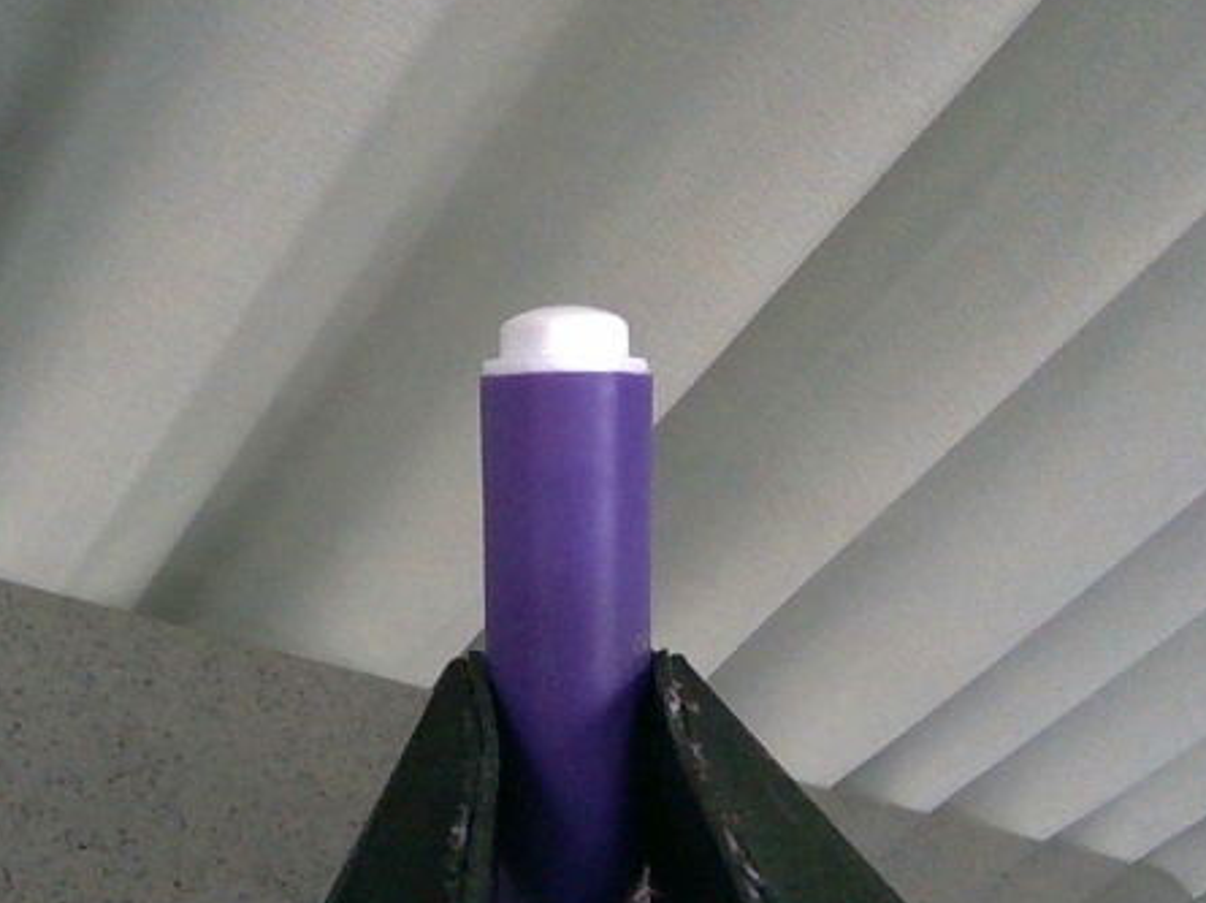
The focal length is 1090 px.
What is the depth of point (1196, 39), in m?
0.374
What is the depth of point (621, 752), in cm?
8.9
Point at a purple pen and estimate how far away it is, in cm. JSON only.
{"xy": [567, 399], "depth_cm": 8.9}
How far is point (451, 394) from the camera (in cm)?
40.0
